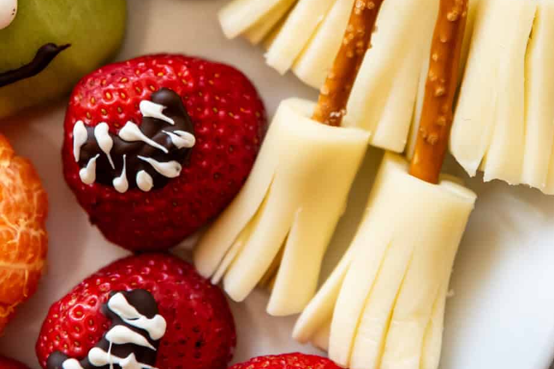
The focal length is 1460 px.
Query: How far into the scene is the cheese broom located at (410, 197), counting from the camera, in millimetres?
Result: 306 mm
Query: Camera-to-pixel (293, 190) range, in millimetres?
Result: 309 mm
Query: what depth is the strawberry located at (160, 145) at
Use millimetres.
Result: 304 mm
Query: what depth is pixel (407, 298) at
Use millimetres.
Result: 307 mm
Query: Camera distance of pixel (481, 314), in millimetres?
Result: 315 mm
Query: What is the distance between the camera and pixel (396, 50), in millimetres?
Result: 319 mm
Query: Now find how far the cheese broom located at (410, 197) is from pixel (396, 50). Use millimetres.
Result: 33 mm
